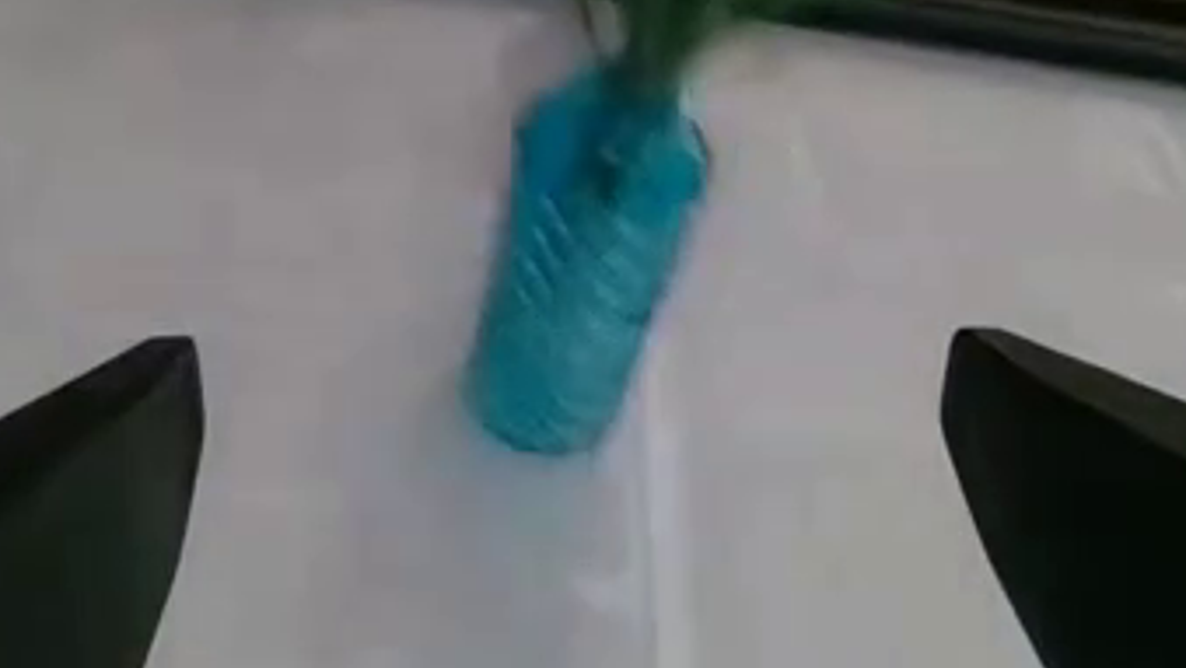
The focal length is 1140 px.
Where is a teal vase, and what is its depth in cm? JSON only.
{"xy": [586, 267], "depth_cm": 30.9}
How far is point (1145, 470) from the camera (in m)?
0.08
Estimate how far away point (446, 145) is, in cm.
46.8
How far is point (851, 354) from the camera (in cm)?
41.4
